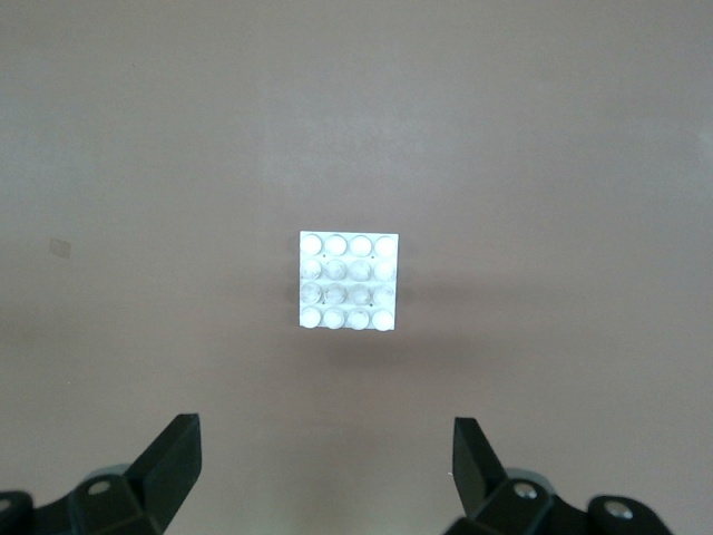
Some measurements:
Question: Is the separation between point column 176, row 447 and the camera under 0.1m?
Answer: no

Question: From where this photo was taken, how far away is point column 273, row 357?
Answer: 0.598m

